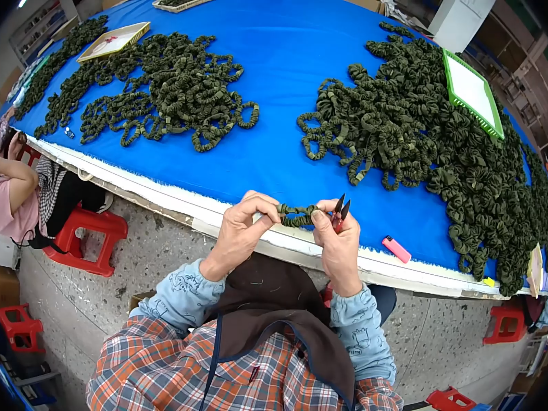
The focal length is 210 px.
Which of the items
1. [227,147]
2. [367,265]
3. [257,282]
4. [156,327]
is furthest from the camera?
[257,282]

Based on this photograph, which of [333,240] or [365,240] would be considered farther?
[365,240]

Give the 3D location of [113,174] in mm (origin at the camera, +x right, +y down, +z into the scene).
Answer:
(-389, -74, 399)

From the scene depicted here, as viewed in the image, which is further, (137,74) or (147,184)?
(137,74)

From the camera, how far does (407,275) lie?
37.5 centimetres

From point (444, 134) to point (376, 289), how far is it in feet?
1.68

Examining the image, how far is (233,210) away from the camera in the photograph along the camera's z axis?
0.28 meters

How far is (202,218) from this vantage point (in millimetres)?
385

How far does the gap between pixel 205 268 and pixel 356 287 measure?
225 millimetres

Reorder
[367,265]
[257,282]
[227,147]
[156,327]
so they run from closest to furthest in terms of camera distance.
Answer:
[156,327] < [367,265] < [227,147] < [257,282]

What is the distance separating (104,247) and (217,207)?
3.563ft

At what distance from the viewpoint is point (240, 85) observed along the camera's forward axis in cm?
50.0

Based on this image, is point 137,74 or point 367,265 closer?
point 367,265

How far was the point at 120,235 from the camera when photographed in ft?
3.48

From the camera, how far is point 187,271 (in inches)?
11.53

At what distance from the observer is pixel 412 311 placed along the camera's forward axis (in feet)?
3.58

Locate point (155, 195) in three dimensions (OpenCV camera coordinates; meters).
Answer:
(-0.248, -0.019, 0.393)

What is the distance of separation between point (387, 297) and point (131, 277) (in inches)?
53.41

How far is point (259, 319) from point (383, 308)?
485mm

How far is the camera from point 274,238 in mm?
379

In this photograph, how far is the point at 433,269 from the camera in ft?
1.25

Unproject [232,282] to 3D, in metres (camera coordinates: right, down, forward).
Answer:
(-0.108, 0.200, 0.515)

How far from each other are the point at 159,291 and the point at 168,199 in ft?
0.61
